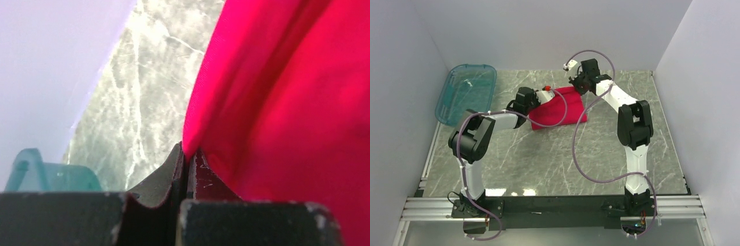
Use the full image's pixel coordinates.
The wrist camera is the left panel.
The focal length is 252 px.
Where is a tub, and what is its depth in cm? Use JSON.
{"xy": [34, 170], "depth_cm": 29.1}
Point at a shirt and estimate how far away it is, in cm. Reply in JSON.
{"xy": [305, 94], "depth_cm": 16.1}
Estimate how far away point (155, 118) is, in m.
0.28
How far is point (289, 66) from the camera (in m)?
0.17
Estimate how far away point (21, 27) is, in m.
0.28
